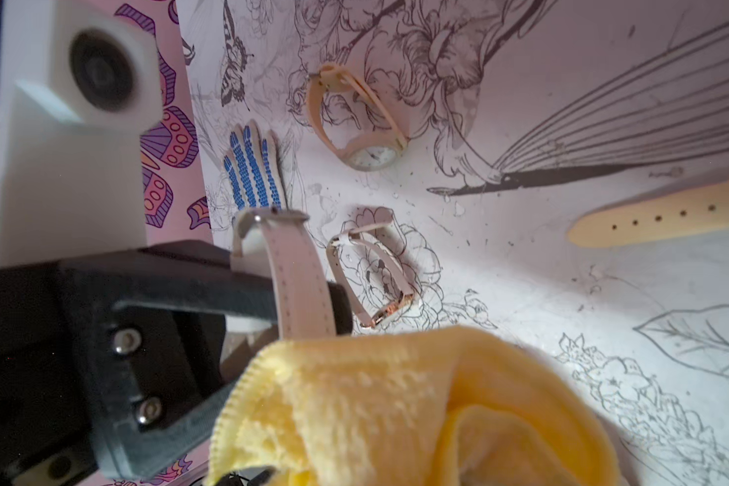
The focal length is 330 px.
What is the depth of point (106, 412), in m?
0.10
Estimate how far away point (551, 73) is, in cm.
13.7
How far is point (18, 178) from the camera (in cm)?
10.0
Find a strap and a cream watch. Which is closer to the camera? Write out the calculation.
Strap: pixel (274, 248), depth ≈ 8.6 cm
Cream watch: pixel (373, 150), depth ≈ 18.8 cm
Compare the depths: 8.6 < 18.8
Closer to the camera: strap
